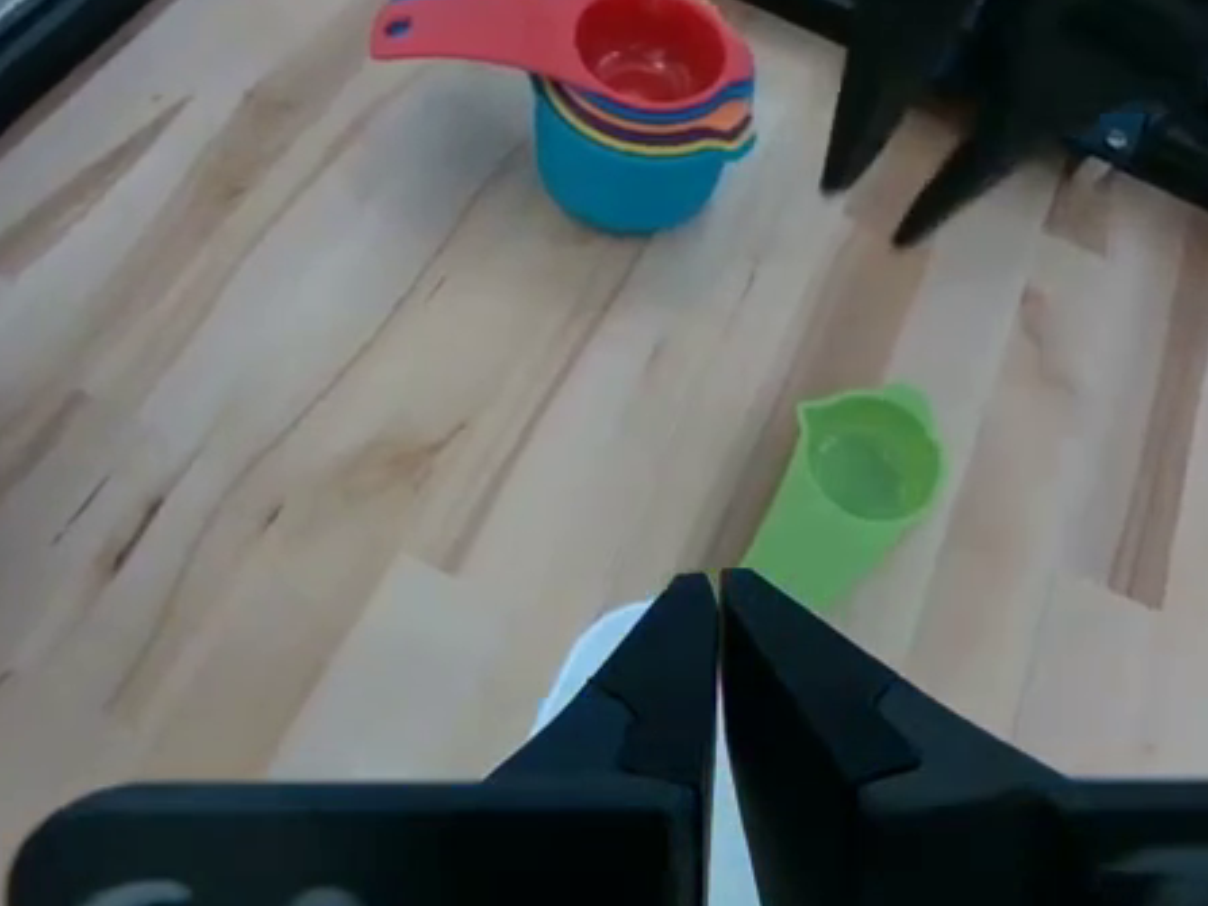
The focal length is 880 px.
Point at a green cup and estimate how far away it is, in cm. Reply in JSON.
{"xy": [860, 480], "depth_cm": 33.7}
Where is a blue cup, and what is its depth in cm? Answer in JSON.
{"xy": [633, 193], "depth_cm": 34.1}
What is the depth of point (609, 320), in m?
0.356
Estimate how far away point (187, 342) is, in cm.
32.1
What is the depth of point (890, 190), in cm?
40.9
